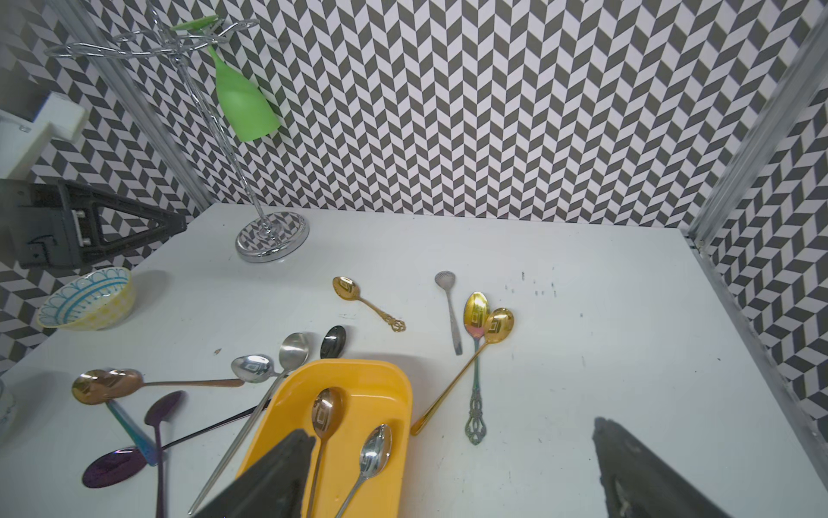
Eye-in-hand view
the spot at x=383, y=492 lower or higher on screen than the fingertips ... Lower
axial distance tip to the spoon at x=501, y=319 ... 30.5 centimeters
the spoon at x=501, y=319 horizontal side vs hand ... Right
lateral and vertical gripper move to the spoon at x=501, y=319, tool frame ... Right 9.7 centimeters; down 17.1 centimeters
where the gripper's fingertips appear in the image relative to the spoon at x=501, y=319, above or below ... Below
